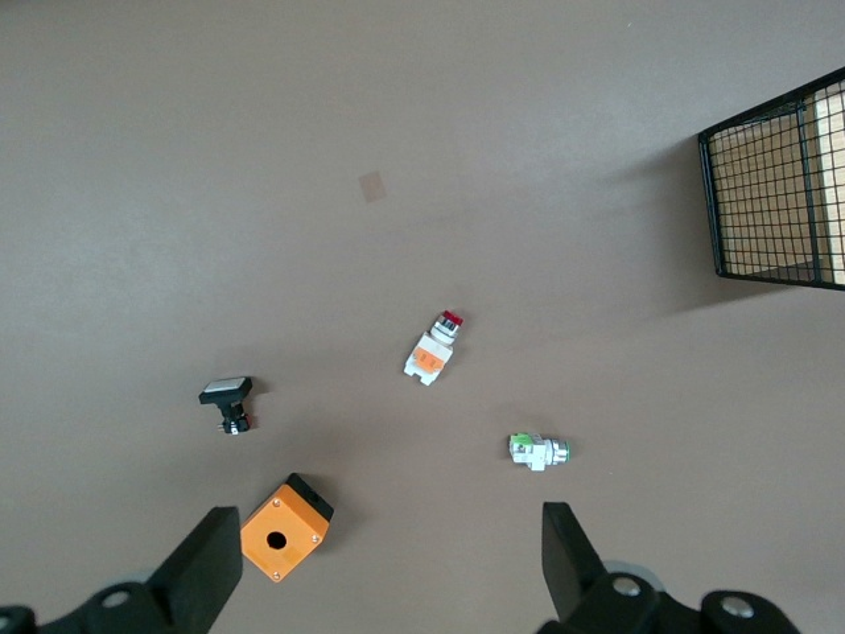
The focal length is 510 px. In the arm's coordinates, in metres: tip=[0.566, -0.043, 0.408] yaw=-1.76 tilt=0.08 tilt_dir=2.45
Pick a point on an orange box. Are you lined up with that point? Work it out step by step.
Orange box: pixel (288, 525)
Going straight down, the gripper lands at: (432, 318)
Error right in the image ≈ -0.159 m
Error up in the image ≈ -0.217 m
Image right, in the arm's axes = (cos(yaw), sin(yaw)) = (cos(-1.76), sin(-1.76)) = (-0.188, -0.982)
Image up, in the arm's axes = (-sin(yaw), cos(yaw)) = (0.982, -0.188)
Move = error right * image right + error up * image up = -0.159 * (-0.188, -0.982) + (-0.217) * (0.982, -0.188) = (-0.183, 0.197) m
New position = tip + move = (0.566, -0.043) + (-0.183, 0.197) = (0.383, 0.154) m
Distance to move = sqrt((-0.183)^2 + 0.197^2) = 0.269 m
Lined up (within 0.02 m)? 0.269 >= 0.02, so no
